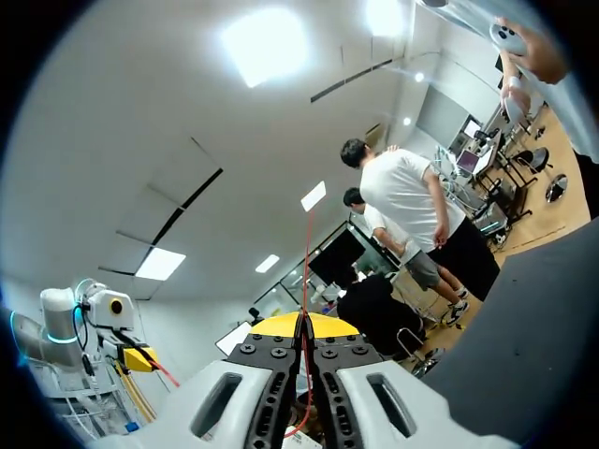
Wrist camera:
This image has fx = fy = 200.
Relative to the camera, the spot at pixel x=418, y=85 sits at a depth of 2.92 metres.
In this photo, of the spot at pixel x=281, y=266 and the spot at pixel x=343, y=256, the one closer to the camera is the spot at pixel x=343, y=256.
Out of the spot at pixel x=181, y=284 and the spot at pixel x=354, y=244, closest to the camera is the spot at pixel x=354, y=244.
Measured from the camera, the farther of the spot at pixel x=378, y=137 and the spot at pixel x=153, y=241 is the spot at pixel x=378, y=137.
